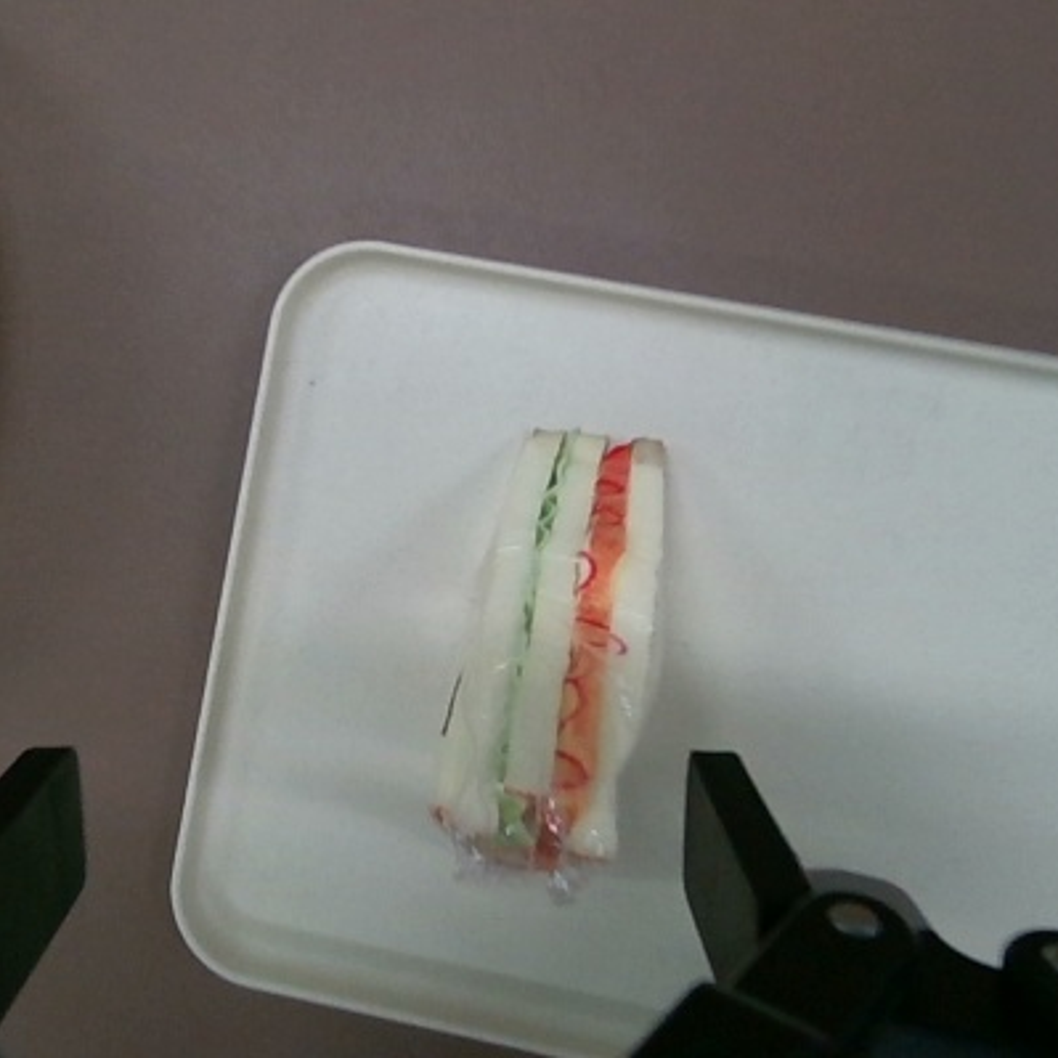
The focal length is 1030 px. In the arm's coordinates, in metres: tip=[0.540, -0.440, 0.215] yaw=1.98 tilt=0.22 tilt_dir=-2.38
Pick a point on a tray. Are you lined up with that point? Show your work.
Tray: pixel (987, 592)
Where the gripper would land: (473, 606)
Error right in the image ~ 0.176 m
Error up in the image ~ 0.003 m
Image right, in the arm's axes = (cos(yaw), sin(yaw)) = (cos(1.98), sin(1.98)) = (-0.398, 0.917)
Image up, in the arm's axes = (-sin(yaw), cos(yaw)) = (-0.917, -0.398)
Move = error right * image right + error up * image up = 0.176 * (-0.398, 0.917) + 0.003 * (-0.917, -0.398) = (-0.073, 0.160) m
New position = tip + move = (0.540, -0.440) + (-0.073, 0.160) = (0.467, -0.280) m
Distance to move = sqrt((-0.073)**2 + 0.160**2) = 0.176 m
Lined up (within 0.02 m)? 0.176 >= 0.02, so no
